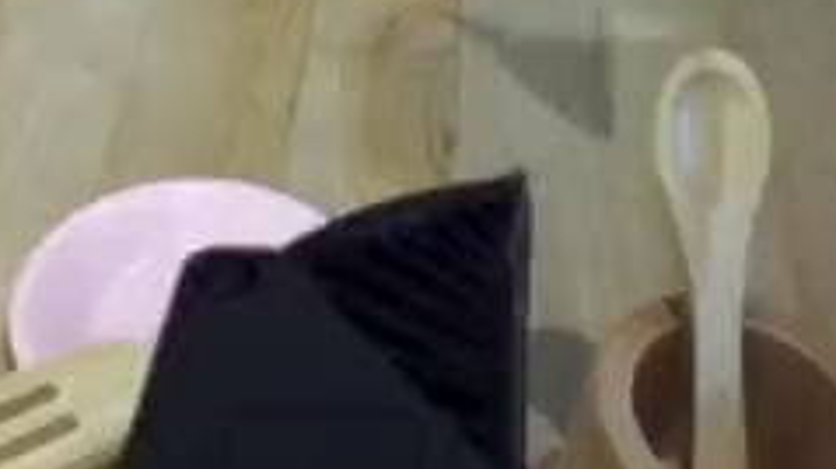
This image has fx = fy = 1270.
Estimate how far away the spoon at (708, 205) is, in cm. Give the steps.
True size ≈ 7.7 cm
Opposite edges: (692, 453), (718, 51)
Size in pixels = √((718 - 692)² + (453 - 51)²) = 403 px
Depth = focal length · true size / size in pixels = 1270 · 7.7 / 403 = 24.3 cm
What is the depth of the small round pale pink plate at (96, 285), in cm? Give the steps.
True size ≈ 6.8 cm
Opposite edges: (10, 348), (246, 184)
Size in pixels = √((246 - 10)² + (348 - 184)²) = 287 px
Depth = focal length · true size / size in pixels = 1270 · 6.8 / 287 = 30.1 cm
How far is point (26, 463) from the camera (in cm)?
23.8
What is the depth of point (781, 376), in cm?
25.1
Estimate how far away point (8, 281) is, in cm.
28.8
